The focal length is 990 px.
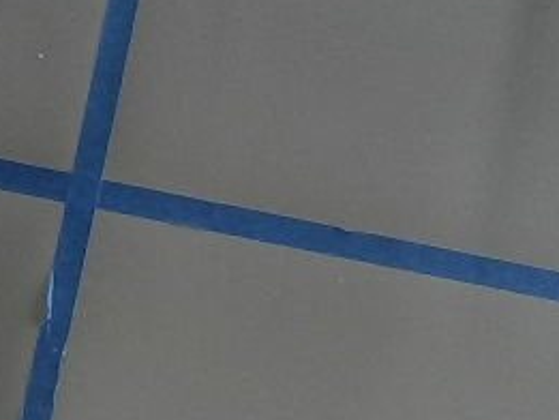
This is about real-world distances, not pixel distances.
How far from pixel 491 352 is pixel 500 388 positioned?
0.013m

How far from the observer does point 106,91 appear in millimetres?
329

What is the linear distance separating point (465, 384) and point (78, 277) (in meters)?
0.135

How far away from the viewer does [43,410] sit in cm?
32.3

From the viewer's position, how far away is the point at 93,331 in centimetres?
32.5

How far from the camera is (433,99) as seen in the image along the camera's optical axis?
13.34 inches

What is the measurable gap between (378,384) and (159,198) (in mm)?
96

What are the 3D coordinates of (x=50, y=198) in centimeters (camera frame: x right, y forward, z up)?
(-7.6, 32.6, 0.4)

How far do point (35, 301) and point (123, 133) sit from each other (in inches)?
2.45

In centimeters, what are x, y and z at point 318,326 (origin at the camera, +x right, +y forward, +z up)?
(1.3, 33.2, -3.9)

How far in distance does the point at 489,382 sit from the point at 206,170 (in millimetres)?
120

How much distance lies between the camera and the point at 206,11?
33.3 centimetres

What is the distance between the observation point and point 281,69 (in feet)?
1.098

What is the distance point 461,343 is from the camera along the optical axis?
0.336 metres

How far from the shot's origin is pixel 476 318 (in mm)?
337

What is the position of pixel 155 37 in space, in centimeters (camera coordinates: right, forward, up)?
(-4.1, 33.1, 5.7)

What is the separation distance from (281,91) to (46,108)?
7.8cm

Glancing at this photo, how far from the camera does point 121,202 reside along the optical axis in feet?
1.076
